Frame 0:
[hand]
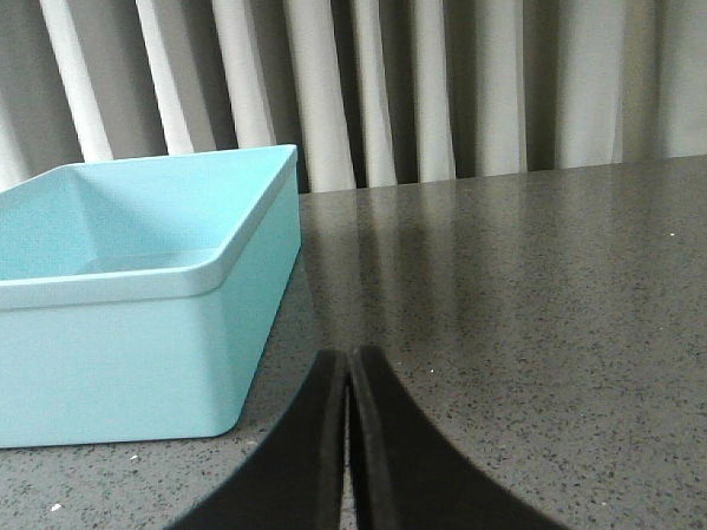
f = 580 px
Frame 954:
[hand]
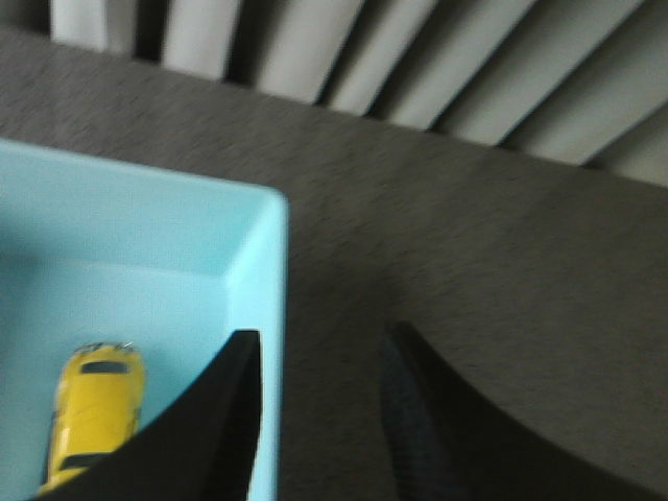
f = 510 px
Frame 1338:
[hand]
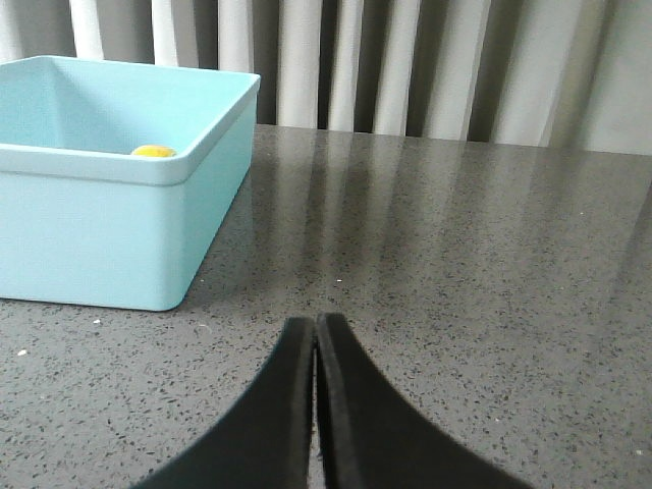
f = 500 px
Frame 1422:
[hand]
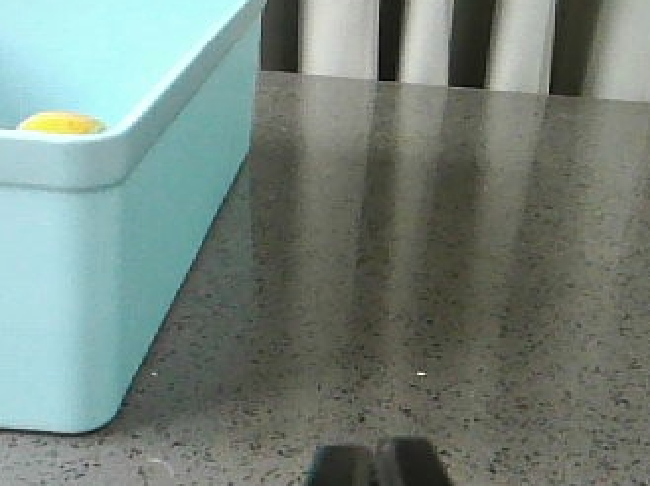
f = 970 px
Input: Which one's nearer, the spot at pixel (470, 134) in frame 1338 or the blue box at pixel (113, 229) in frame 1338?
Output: It looks like the blue box at pixel (113, 229) in frame 1338 is nearer.
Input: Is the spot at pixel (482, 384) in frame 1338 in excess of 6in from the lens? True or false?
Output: True
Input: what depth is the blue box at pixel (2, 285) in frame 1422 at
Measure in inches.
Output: Roughly 11.6in.
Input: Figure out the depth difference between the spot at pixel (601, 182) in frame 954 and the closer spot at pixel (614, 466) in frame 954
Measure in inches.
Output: That's about 8.6in.
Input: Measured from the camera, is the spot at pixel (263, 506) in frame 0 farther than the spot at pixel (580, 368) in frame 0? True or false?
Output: False
